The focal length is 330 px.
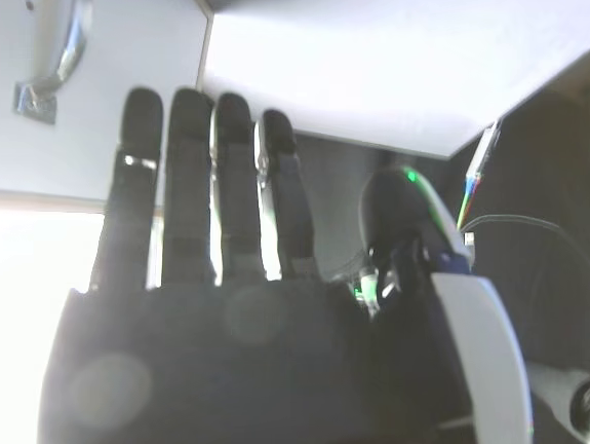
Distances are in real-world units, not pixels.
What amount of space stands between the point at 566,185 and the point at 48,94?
114.4cm

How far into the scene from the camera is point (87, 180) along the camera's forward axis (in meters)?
0.281

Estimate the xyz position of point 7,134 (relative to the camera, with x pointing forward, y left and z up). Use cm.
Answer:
(20.3, 18.3, 5.6)

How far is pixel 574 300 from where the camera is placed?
780 millimetres

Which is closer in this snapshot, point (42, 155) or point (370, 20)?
point (42, 155)

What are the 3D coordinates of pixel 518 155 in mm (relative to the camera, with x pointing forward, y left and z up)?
(903, -629, 187)

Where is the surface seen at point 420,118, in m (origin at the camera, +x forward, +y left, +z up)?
(0.556, -0.211, 0.174)

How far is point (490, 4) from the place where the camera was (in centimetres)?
28.5

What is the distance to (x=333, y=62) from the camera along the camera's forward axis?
44.8 cm

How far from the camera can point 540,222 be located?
33.19 inches

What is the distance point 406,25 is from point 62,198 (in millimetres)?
365

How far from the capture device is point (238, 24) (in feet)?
1.355

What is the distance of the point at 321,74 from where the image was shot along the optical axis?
49.1 centimetres

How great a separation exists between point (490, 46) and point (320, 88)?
0.259 m

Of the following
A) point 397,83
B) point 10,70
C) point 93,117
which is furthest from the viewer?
point 397,83

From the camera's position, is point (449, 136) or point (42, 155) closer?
point (42, 155)

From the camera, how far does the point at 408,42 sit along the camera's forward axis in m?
0.369

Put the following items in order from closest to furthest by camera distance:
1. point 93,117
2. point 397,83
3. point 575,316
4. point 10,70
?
point 10,70 → point 93,117 → point 397,83 → point 575,316

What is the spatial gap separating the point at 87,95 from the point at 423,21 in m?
0.319

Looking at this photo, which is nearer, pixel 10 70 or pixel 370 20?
pixel 10 70

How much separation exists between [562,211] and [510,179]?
16.7 centimetres

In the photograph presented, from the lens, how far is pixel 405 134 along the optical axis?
638 mm

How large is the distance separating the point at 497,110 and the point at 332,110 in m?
0.265
